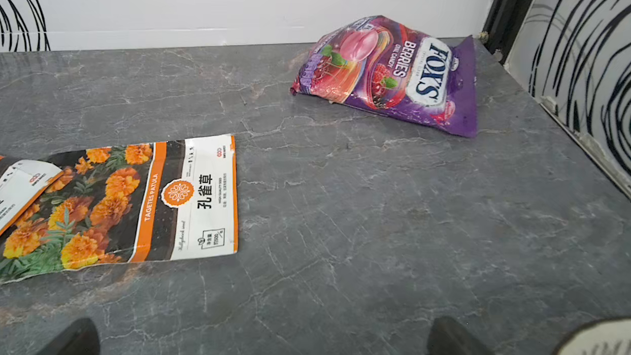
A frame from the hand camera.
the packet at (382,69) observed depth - 32.8 cm
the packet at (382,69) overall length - 15.7 cm
